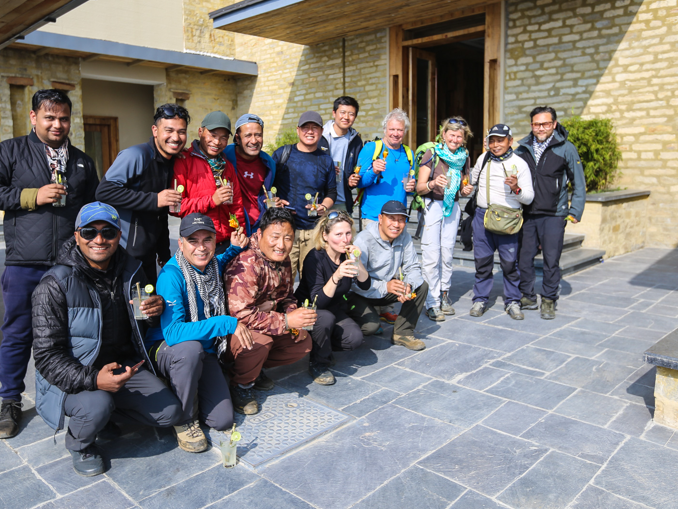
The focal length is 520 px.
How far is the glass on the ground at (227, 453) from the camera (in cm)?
244.1
